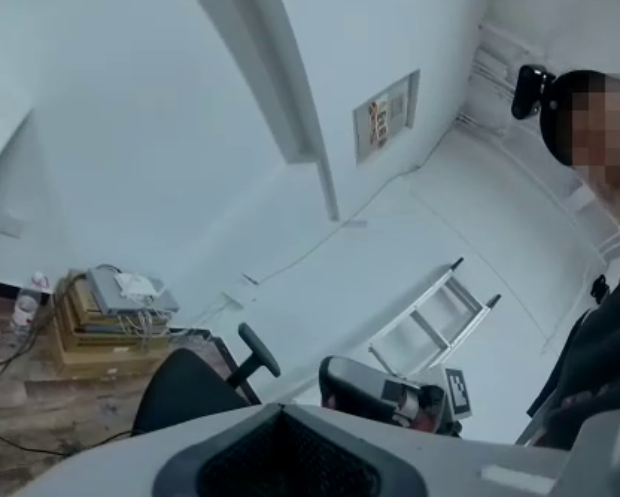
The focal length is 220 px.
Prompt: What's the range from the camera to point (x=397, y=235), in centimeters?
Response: 174.4 cm

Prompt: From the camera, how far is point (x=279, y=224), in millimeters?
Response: 1428 mm

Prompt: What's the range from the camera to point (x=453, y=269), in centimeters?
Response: 145.0 cm

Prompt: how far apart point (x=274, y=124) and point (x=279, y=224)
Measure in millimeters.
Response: 597 mm

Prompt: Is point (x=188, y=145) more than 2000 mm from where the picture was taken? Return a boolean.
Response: false

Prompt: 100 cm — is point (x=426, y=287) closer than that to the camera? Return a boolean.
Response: false

